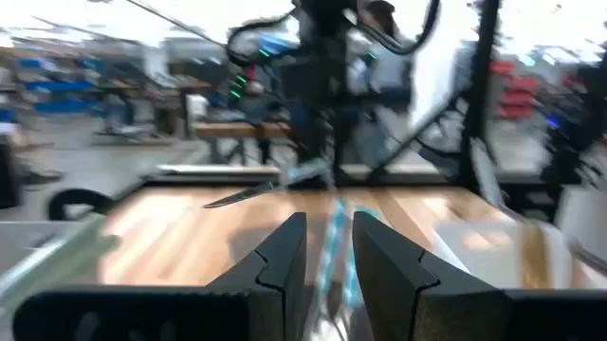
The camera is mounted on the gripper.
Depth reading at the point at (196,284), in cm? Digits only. 36.1
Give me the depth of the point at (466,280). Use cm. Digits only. 6.0
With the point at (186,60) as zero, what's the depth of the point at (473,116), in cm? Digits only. -385.5
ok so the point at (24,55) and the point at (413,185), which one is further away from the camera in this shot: point at (24,55)
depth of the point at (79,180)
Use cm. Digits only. 308.5
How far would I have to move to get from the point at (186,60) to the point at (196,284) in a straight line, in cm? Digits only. 479.6
